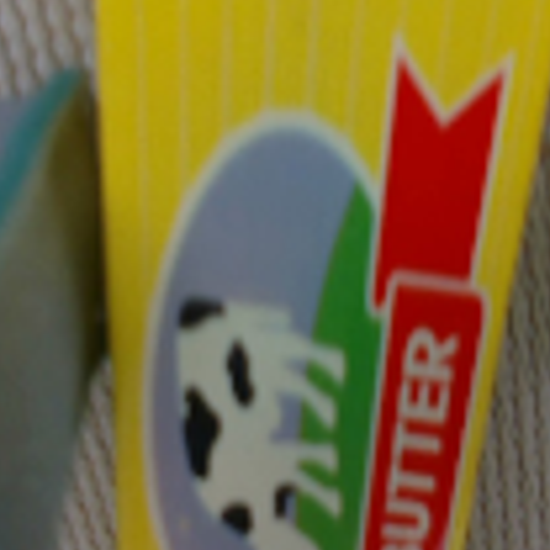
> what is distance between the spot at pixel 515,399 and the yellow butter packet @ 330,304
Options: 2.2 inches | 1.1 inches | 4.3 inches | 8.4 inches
2.2 inches
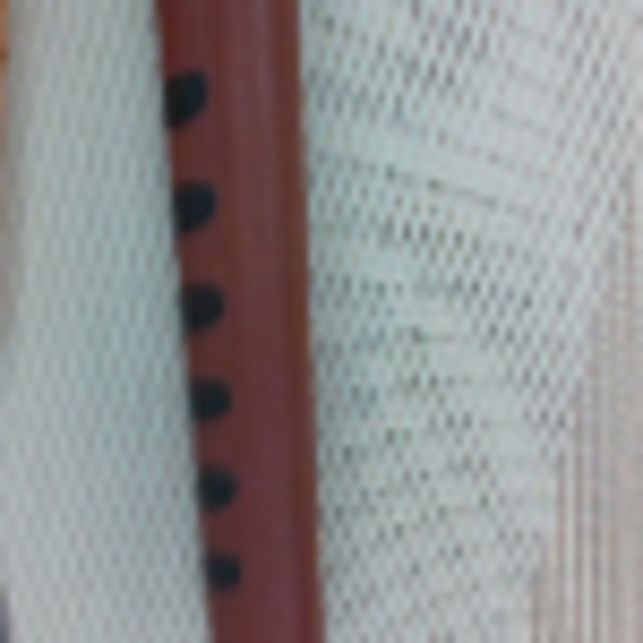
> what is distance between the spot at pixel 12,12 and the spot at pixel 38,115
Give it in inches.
0.4 inches
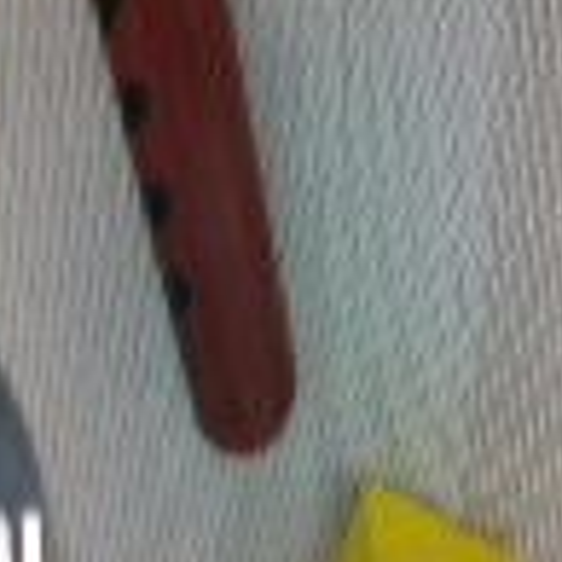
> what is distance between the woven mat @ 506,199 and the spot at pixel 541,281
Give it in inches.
0.5 inches
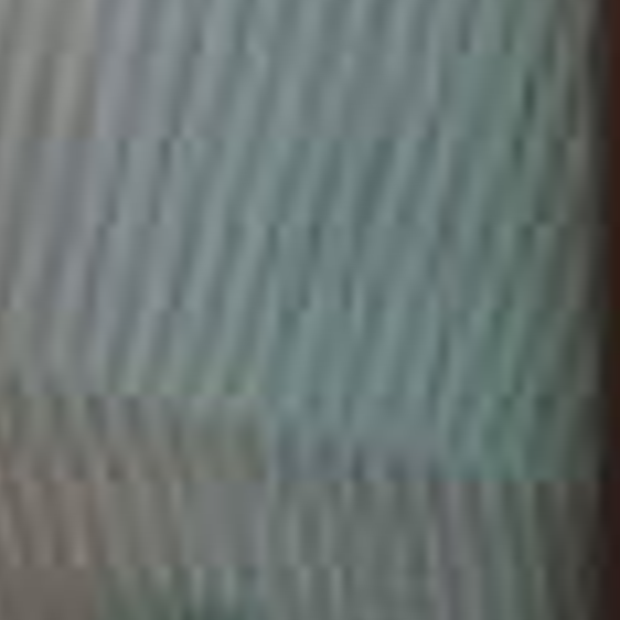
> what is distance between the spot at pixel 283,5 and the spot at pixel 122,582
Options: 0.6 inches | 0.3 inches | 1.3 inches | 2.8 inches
1.3 inches
